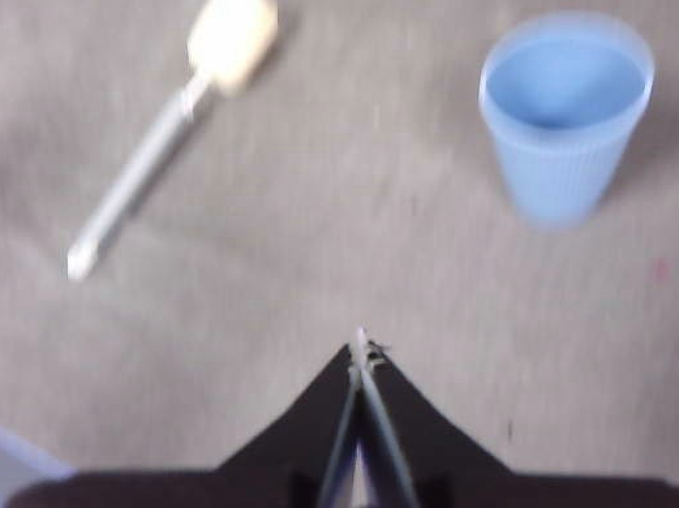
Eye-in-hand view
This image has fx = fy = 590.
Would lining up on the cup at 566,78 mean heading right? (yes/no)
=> yes
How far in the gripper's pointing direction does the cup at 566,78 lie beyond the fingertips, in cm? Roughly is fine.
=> around 24 cm
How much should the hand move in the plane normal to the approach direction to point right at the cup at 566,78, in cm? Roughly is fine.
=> 12 cm right, 4 cm up
